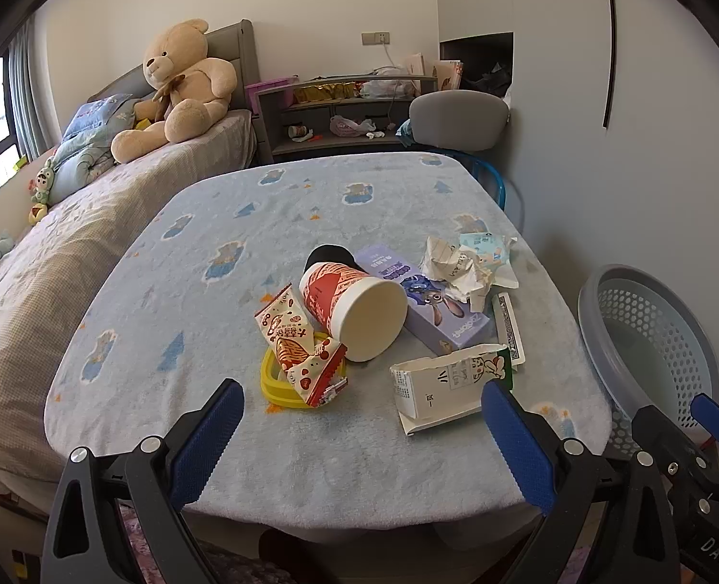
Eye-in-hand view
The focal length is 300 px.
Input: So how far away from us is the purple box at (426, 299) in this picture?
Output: Roughly 0.252 m.
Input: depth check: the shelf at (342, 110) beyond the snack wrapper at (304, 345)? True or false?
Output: True.
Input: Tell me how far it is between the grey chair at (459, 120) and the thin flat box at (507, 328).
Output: Roughly 0.851 m.
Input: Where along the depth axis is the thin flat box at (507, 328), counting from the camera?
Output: Roughly 0.244 m.
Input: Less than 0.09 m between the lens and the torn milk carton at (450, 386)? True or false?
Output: False.
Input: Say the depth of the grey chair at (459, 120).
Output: Roughly 0.814 m.
